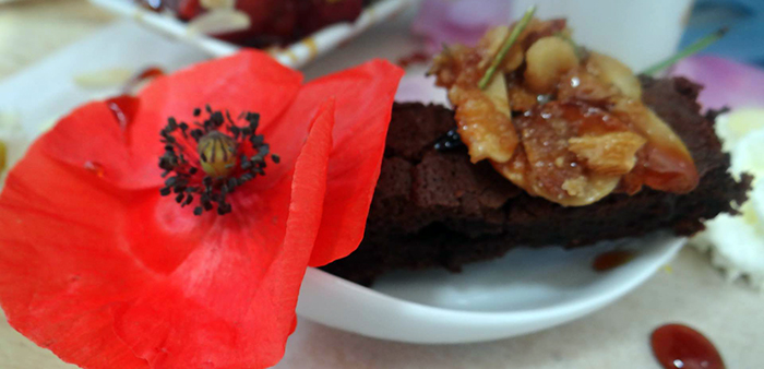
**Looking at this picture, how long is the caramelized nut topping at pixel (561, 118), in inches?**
about 2.1in

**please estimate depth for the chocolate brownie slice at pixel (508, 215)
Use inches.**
about 4.9in

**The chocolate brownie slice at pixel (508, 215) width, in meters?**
about 0.030m

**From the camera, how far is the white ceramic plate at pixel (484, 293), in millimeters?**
about 136mm

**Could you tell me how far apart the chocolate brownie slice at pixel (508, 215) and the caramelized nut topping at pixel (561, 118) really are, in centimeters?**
about 2.0cm

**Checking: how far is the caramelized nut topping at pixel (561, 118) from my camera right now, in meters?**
about 0.122m

